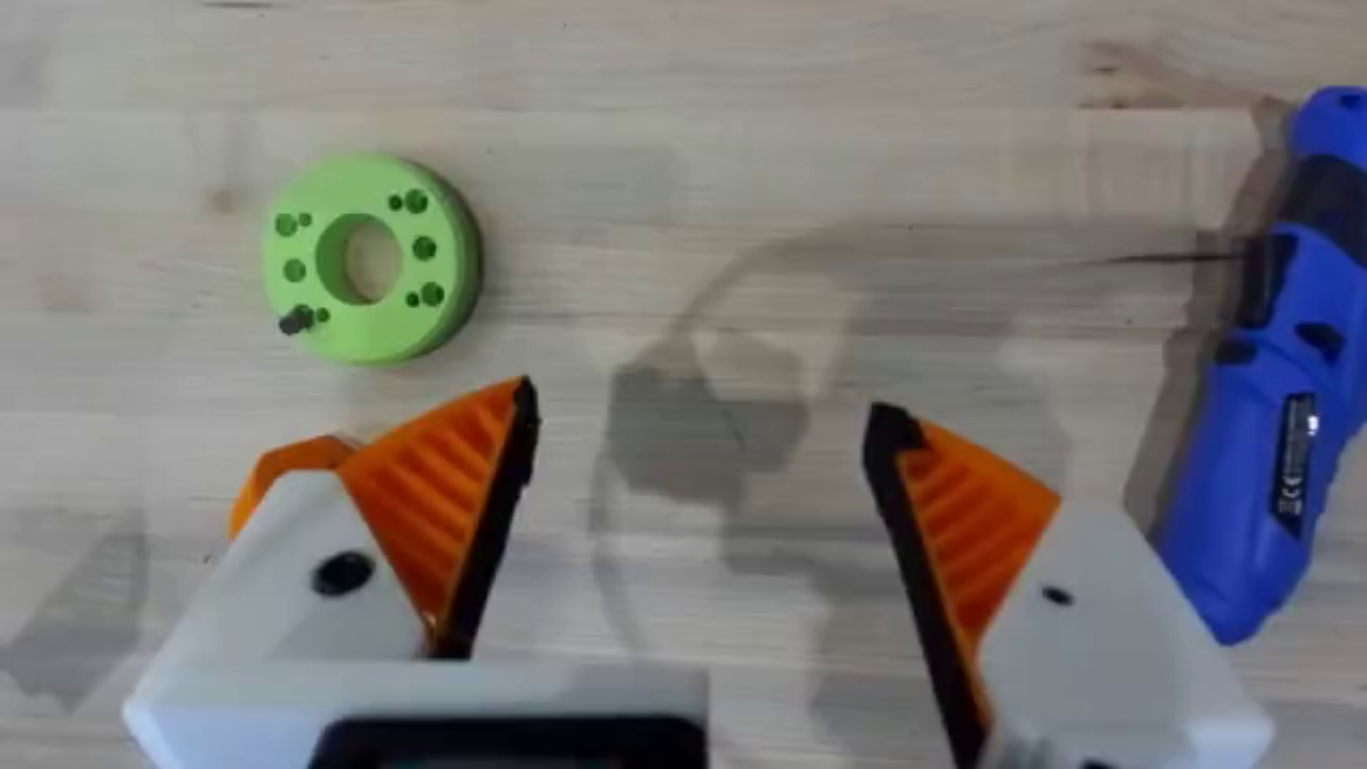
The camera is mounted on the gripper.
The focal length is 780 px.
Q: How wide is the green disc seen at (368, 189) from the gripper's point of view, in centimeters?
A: 9.0
